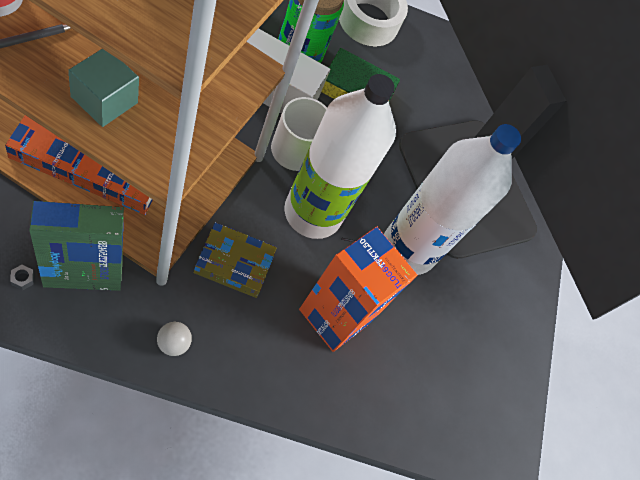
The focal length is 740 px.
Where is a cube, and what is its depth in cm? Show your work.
Location: (103, 86)
Opposite edges: (80, 62), (127, 108)
Apparent span = √((127 - 80)² + (108 - 62)²) = 66 px
Physical span ≈ 6.8 cm
Depth = focal length × physical span / apparent span = 740 × 6.8 / 66 = 76.2 cm
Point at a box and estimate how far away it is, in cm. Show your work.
Location: (78, 245)
Opposite edges: (33, 243), (122, 247)
Apparent span = √((122 - 33)² + (247 - 243)²) = 89 px
Physical span ≈ 9.6 cm
Depth = focal length × physical span / apparent span = 740 × 9.6 / 89 = 79.8 cm
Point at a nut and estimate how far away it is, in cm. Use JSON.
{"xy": [20, 271], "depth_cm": 93.7}
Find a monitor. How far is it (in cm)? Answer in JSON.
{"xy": [563, 128], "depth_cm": 92.9}
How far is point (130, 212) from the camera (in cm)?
100.2
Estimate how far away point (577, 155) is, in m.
0.916
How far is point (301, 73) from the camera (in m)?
1.089
